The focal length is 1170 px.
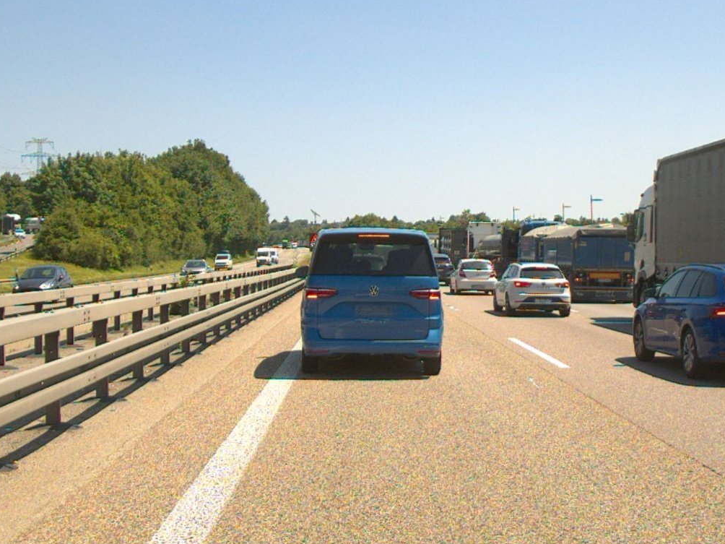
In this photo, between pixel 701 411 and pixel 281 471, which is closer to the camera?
pixel 281 471

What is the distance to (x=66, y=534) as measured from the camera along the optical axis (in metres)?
6.65

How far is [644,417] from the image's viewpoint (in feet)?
37.9

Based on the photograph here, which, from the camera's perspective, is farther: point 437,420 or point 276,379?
point 276,379

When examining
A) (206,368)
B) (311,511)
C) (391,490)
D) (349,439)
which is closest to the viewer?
(311,511)

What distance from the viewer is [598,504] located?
289 inches

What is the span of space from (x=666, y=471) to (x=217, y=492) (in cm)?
334

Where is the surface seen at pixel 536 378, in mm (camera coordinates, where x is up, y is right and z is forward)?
(-1339, 2283, 15332)

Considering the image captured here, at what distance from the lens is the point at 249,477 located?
329 inches

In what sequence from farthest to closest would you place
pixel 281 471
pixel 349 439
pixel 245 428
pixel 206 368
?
pixel 206 368, pixel 245 428, pixel 349 439, pixel 281 471

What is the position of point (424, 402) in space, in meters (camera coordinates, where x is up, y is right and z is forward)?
(-1.36, 0.68, 12.80)

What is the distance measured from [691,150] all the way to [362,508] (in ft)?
68.7

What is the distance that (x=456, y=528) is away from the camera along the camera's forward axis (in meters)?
6.78

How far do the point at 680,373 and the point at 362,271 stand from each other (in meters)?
4.84

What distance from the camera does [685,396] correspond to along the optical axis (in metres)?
13.4

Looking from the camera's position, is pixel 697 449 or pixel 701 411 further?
pixel 701 411

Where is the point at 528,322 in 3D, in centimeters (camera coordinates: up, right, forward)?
(-121, 416, 2916)

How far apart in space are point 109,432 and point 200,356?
813 cm

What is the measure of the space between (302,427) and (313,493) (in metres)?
3.03

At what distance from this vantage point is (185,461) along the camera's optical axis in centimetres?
899

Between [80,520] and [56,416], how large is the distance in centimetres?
356

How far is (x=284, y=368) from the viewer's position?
55.0 ft

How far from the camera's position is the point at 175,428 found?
10.7 m
